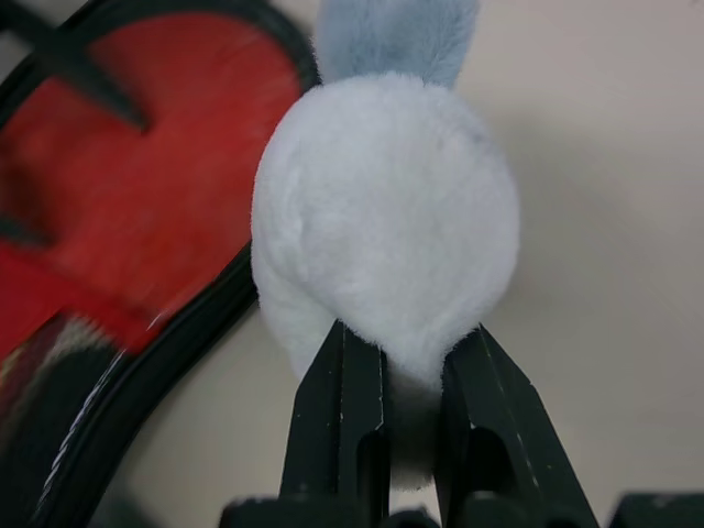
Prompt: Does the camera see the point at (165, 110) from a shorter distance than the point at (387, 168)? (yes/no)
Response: No

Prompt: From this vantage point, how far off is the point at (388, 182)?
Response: 6.6 centimetres

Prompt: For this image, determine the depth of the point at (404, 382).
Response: 6.8 centimetres

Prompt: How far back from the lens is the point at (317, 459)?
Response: 5.8 centimetres

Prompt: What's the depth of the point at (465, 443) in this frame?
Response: 6.1 centimetres

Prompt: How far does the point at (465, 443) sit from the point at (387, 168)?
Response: 4.2 centimetres

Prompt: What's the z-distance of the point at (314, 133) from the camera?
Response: 7.2 centimetres

